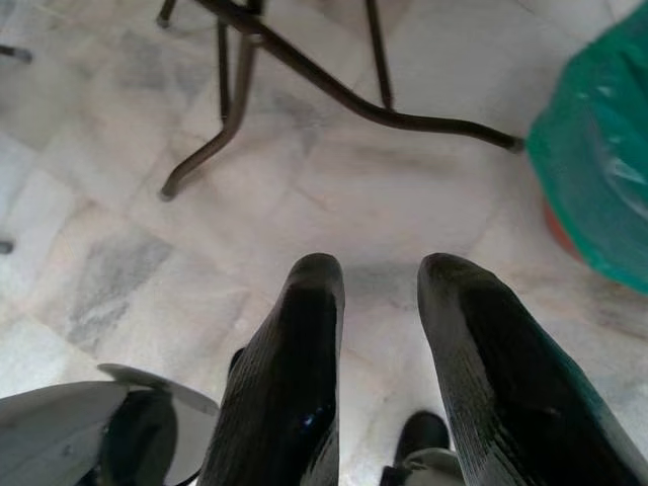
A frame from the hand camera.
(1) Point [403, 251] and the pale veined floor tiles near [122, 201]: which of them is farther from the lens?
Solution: pale veined floor tiles near [122, 201]
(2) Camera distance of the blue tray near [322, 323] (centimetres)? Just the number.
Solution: Not visible
